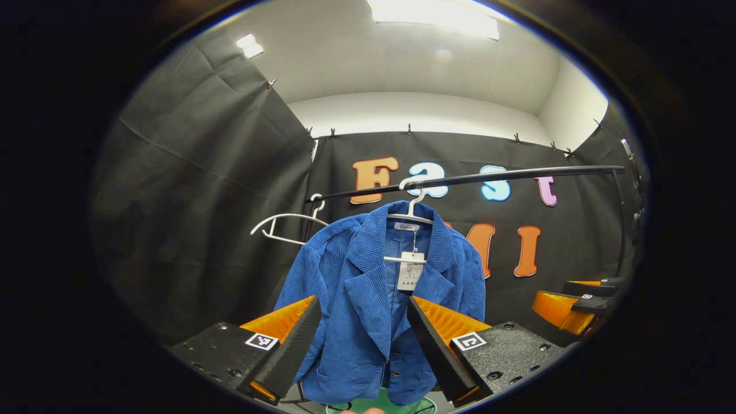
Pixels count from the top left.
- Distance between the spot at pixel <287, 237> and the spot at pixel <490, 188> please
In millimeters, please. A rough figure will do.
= 1181
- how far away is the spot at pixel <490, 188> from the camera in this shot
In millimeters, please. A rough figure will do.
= 807
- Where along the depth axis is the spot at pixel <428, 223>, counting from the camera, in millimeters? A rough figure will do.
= 359
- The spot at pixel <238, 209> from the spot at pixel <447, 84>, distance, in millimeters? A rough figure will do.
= 2509
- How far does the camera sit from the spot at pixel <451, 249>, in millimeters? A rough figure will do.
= 321
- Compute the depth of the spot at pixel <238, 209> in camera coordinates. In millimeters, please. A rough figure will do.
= 641
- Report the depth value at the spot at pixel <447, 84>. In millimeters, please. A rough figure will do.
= 1600
